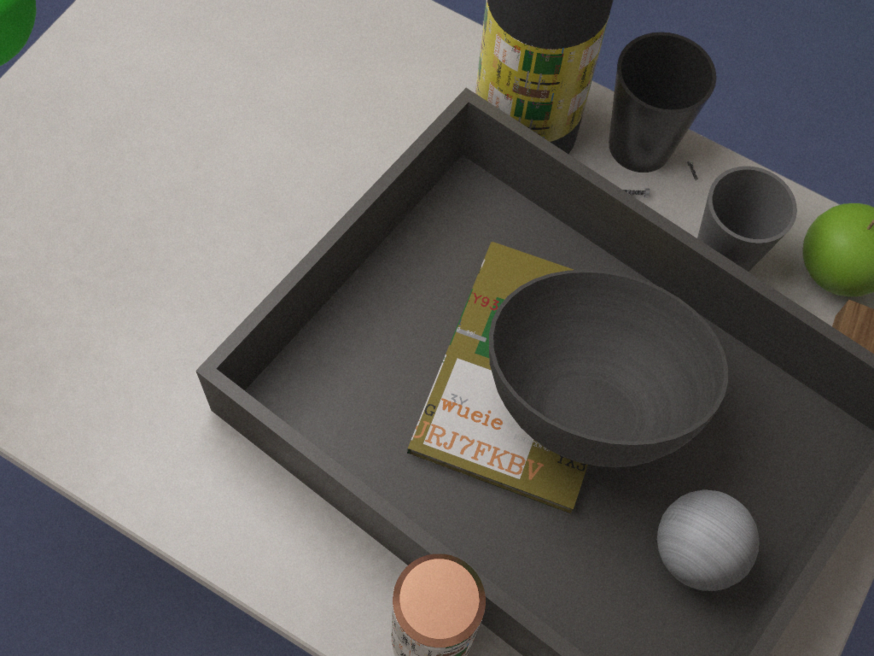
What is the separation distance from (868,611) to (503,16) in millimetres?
983

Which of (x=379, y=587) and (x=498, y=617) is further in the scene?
(x=379, y=587)

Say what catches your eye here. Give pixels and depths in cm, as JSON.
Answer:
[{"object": "bowl", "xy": [605, 366], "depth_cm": 83.2}, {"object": "ball", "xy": [707, 540], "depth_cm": 73.0}]

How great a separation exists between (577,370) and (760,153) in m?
0.991

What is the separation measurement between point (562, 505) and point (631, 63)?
1.135ft

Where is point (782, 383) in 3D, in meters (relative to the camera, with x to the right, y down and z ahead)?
(0.259, 0.042, 0.849)

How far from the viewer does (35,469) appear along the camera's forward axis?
80.1cm

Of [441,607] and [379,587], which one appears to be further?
[379,587]

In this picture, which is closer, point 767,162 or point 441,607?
point 441,607

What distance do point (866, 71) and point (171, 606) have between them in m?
1.299

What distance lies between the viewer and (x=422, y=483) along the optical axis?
2.641ft

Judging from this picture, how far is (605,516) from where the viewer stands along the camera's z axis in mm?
800

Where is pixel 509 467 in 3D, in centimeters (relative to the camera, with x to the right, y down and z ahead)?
(5.2, 9.9, 80.0)

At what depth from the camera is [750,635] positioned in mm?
737

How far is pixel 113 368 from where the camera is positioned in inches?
32.88

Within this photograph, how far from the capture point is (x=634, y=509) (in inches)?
31.63

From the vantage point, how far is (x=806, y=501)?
811mm

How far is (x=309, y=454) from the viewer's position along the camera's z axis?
0.735m
